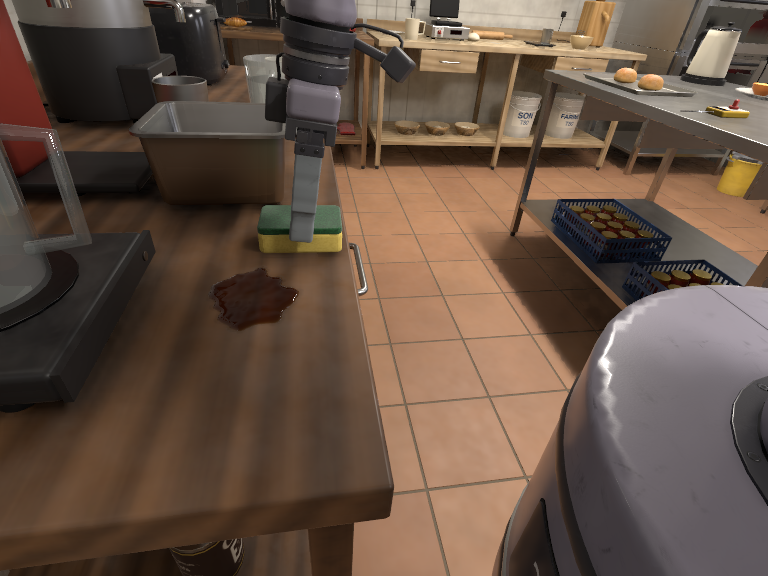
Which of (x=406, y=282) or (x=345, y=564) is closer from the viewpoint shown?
(x=345, y=564)

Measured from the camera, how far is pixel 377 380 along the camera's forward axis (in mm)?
1499

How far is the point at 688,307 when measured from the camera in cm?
28.8

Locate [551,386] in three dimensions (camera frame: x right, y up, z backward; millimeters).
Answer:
(611, -359, -1528)

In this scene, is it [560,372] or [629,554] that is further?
[560,372]

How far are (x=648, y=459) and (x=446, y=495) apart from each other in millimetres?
1103

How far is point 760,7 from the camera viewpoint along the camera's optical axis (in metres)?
2.877

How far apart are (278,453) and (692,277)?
6.080 feet

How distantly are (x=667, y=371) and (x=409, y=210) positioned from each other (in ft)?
8.262

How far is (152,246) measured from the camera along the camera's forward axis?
0.436 meters

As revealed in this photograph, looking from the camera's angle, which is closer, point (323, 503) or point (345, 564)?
point (323, 503)

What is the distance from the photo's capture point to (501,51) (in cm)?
290.4

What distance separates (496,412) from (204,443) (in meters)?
1.283

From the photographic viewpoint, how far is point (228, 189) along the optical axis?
0.562 meters

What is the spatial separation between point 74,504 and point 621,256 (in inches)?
80.05

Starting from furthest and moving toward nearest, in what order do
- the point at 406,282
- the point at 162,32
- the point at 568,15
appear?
the point at 568,15, the point at 406,282, the point at 162,32

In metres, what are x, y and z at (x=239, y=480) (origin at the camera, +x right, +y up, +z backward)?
(-0.090, -0.120, -0.261)

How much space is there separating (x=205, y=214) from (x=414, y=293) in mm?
1452

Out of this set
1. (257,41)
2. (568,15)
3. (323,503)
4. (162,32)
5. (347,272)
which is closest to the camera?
(323,503)

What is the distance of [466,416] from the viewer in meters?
1.394

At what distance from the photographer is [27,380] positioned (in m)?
0.269

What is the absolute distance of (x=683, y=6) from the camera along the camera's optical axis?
114.60 inches

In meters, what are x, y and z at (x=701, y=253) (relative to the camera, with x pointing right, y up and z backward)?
(1.502, 0.163, -1.982)
